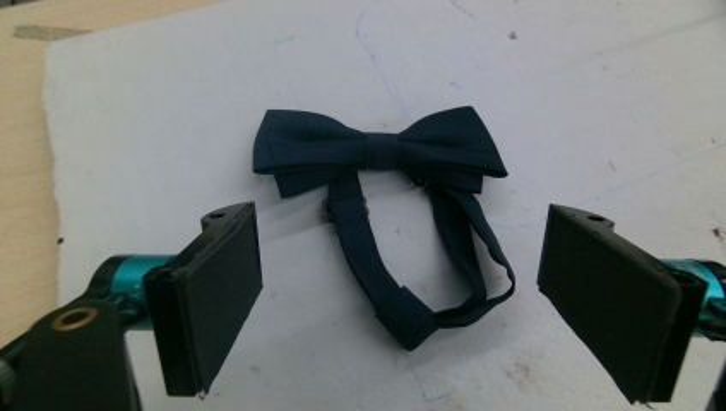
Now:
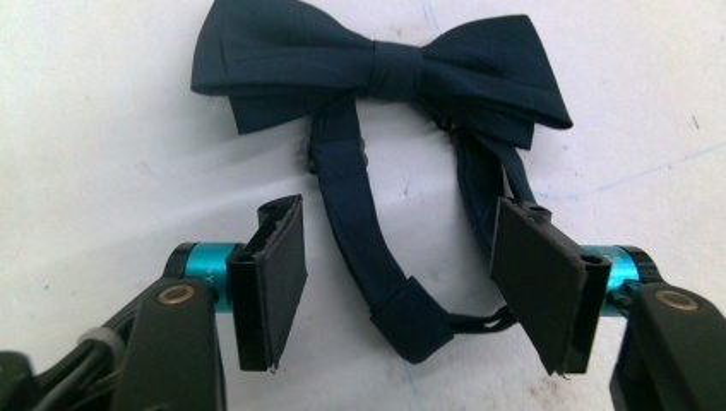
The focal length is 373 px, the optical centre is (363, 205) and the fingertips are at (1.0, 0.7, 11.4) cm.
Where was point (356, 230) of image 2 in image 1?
[362, 257]
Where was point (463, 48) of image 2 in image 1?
[426, 131]
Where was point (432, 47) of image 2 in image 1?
[405, 132]
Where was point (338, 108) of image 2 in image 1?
[346, 177]
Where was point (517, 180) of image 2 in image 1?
[474, 216]
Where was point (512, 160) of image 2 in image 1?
[470, 201]
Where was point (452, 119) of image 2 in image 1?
[425, 178]
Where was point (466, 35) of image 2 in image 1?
[428, 123]
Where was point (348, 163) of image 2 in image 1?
[354, 212]
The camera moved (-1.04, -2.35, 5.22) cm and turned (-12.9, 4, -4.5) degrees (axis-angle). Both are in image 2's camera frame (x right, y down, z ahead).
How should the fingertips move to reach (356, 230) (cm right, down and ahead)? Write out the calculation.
In image 1: (362, 257)
Lens distortion: small
Without the rotation = (362, 257) rotated by (12.9, -4, 4.5) degrees = (335, 171)
Shift in y = 171 - 230 = -59 px
Pixels from centre = 171 - 205 = -34 px
Depth = (focal length * move down - pixels from centre * move ahead) / shift = (373 * (-2.35) - (-34) * 5.22) / (-59) = (-876.55 - (-177.48)) / (-59) = -699.07 / (-59) = 11.8 cm
Right of the camera = (x - centre x) * depth / focal length = (356 - 363) * 11.8 / 373 = -0.2 cm
Down from the camera = (y - centre y) * depth / focal length = (230 - 205) * 11.8 / 373 = 0.8 cm
Offset = (right, down, depth) - fingertips = (-0.2, 0.8, 11.8) - (1.0, 0.7, 11.4) = (-1.2, 0.1, 0.4) cm
Between the fingers? maybe
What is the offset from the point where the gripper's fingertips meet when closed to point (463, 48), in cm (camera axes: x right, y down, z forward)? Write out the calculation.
In image 1: (426, 131)
Lens distortion: small
Without the rotation = (426, 131) rotated by (12.9, -4, 4.5) degrees = (412, 44)
Shift in x = 412 - 463 = -51 px
Pixels from centre = 412 - 363 = 49 px
Depth = (focal length * move right - pixels from centre * move ahead) / shift = (373 * (-1.04) - 49 * 5.22) / (-51) = (-387.92 - 255.78) / (-51) = -643.7 / (-51) = 12.6 cm
Right of the camera = (x - centre x) * depth / focal length = (463 - 363) * 12.6 / 373 = 3.4 cm
Down from the camera = (y - centre y) * depth / focal length = (48 - 205) * 12.6 / 373 = -5.3 cm
Offset = (right, down, depth) - fingertips = (3.4, -5.3, 12.6) - (1.0, 0.7, 11.4) = (2.4, -6.0, 1.2) cm
Between the fingers? no
